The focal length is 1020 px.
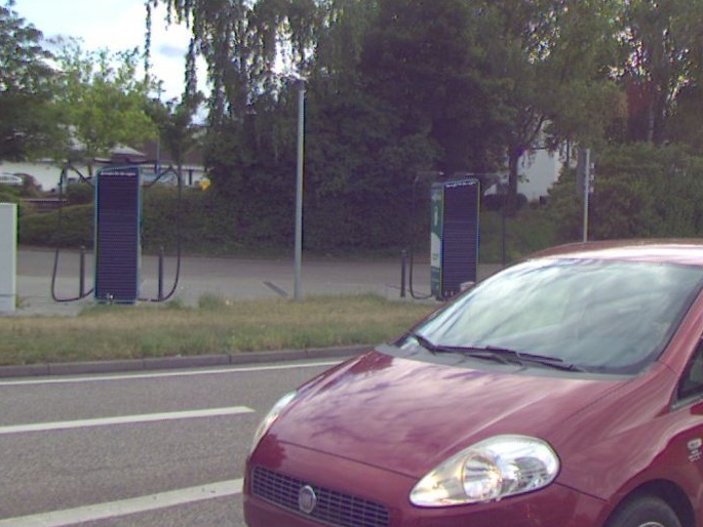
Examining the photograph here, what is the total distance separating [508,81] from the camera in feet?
120

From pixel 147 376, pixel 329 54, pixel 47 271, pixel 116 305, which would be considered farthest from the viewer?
pixel 329 54

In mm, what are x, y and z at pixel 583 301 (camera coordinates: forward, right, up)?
(5692, 1280, -202)

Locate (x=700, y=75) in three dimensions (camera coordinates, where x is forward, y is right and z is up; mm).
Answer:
(55234, 18825, 9795)

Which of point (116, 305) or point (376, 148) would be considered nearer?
point (116, 305)

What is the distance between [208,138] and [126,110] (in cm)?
3571

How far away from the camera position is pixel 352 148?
36.2 meters

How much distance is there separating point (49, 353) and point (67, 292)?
850cm

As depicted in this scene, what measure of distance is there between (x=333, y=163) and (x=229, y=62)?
4982 millimetres

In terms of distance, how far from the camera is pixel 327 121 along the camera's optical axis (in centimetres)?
3626

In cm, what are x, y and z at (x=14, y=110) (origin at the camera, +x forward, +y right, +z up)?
(4470, -1497, 655)

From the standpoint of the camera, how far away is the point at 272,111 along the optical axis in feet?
114

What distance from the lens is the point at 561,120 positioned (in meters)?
44.7

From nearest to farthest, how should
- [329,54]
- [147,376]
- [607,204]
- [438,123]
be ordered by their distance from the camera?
1. [147,376]
2. [607,204]
3. [329,54]
4. [438,123]

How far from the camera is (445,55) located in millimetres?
37003

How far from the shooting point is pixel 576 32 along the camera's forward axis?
1724 inches

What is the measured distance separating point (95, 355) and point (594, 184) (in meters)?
15.4

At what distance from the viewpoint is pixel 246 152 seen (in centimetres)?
3497

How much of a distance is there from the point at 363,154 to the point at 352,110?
161 cm

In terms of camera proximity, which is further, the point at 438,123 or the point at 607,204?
the point at 438,123

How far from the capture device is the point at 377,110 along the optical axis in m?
36.3

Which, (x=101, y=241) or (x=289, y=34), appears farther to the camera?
(x=289, y=34)

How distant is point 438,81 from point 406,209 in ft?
15.1
